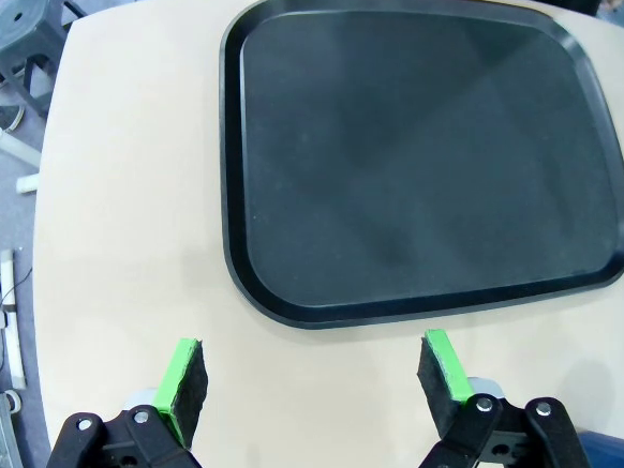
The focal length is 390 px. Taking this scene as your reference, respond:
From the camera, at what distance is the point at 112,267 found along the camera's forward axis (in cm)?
26.0

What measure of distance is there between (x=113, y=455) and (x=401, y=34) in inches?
13.01

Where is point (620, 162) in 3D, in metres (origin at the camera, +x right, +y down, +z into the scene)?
(0.281, -0.066, 0.270)

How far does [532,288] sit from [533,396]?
8.6 cm

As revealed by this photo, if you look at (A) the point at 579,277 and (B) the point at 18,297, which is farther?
(B) the point at 18,297

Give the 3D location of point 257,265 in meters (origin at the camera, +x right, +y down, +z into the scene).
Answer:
(-0.036, 0.021, 0.257)

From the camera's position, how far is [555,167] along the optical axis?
0.27 meters

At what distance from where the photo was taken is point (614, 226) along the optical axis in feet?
0.88

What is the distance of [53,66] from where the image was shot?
1.02 meters

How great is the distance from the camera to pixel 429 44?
287 millimetres

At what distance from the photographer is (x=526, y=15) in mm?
293

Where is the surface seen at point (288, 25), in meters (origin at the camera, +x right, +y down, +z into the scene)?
(-0.019, -0.171, 0.287)

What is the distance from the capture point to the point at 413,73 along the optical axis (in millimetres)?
282

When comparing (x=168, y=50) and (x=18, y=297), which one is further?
(x=18, y=297)

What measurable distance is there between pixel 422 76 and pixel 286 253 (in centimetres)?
17.4

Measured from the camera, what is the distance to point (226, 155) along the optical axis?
0.844ft

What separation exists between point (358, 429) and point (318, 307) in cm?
9.2

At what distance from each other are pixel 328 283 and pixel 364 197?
64mm

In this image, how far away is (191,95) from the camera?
28.1cm

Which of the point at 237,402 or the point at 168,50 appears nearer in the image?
the point at 237,402

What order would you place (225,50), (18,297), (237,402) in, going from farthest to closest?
(18,297)
(225,50)
(237,402)

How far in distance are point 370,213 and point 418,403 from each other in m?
0.14

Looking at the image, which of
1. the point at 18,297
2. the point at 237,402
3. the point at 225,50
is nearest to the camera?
the point at 237,402
